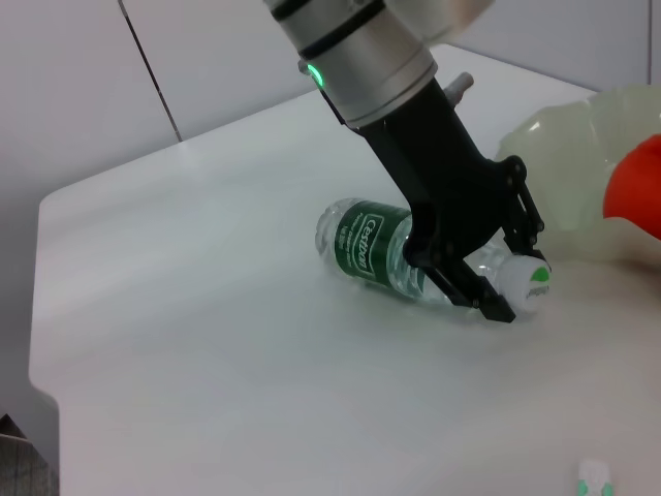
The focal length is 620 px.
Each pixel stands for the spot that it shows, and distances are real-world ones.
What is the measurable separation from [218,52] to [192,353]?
505mm

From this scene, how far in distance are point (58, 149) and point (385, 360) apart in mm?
597

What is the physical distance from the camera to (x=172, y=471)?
38.2 centimetres

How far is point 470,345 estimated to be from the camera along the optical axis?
404mm

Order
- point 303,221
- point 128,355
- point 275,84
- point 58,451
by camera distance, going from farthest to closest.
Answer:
point 275,84 > point 303,221 > point 128,355 > point 58,451

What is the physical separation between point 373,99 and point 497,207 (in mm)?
99

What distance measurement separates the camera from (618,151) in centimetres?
51.5

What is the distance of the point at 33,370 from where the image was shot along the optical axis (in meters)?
0.506

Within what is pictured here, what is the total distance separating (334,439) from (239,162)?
1.480 feet

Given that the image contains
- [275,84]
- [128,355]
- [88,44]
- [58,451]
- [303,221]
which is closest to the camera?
[58,451]

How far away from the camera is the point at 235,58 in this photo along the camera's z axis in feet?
2.794

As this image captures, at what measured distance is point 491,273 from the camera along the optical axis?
0.394m

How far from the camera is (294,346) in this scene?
447mm

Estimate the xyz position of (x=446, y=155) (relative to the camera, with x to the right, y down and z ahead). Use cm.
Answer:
(5.9, -5.1, 33.8)

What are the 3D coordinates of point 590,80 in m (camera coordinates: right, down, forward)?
(0.264, -0.177, 0.660)

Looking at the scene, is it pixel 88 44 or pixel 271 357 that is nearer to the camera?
pixel 271 357

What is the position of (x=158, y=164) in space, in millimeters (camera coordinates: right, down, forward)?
(-230, -109, 809)

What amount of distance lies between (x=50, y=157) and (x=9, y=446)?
1.153m

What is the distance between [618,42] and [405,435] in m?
0.451

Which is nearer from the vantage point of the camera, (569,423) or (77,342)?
(569,423)

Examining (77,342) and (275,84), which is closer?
(77,342)

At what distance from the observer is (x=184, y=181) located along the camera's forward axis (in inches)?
29.36

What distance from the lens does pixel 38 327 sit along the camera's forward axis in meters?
0.558
